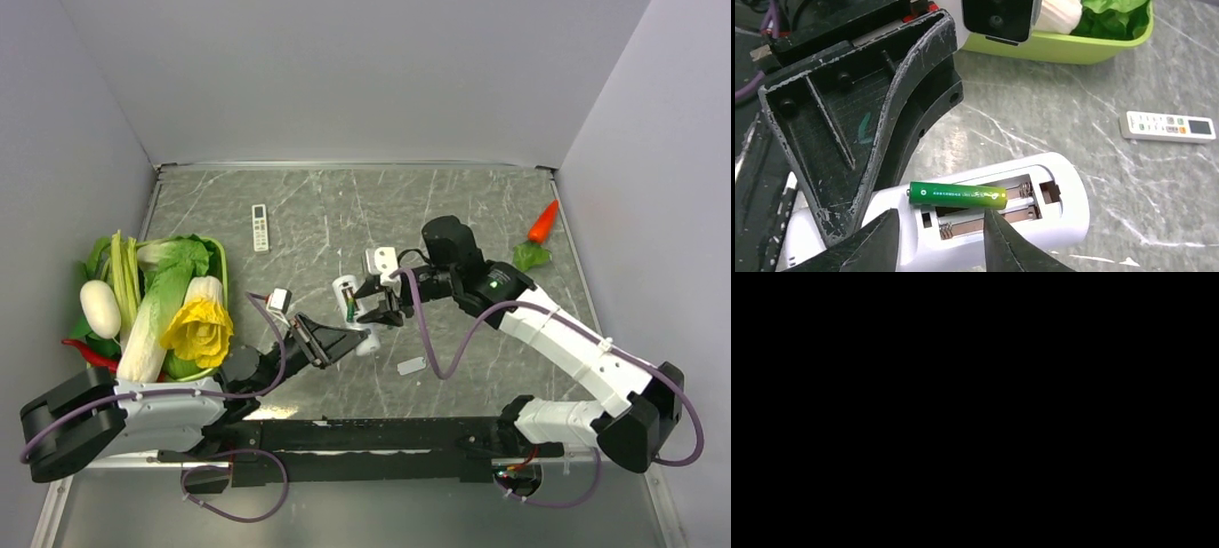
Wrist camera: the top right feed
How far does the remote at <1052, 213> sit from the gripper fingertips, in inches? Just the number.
2.0
